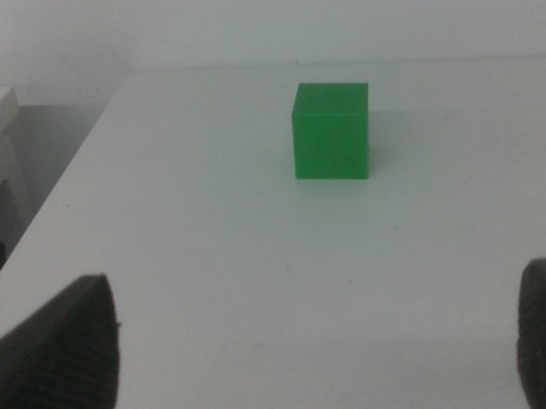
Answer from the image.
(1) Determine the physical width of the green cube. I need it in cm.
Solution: Approximately 5.1 cm
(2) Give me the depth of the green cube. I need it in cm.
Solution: Approximately 45.5 cm
